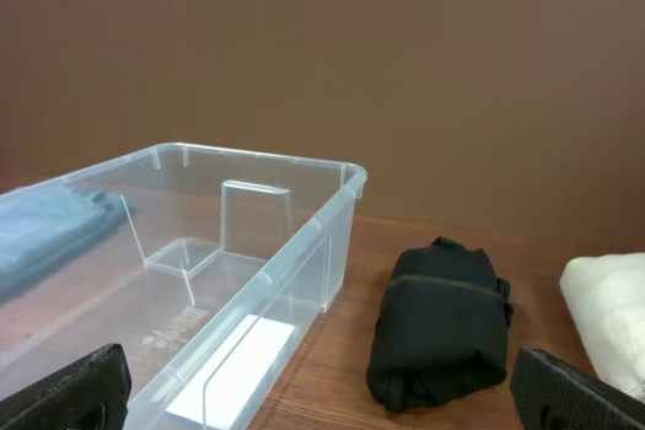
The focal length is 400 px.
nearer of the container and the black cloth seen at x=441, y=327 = The black cloth.
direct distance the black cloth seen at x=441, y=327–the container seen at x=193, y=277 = 29.3 centimetres.
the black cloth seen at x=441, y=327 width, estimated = 10.6 centimetres.
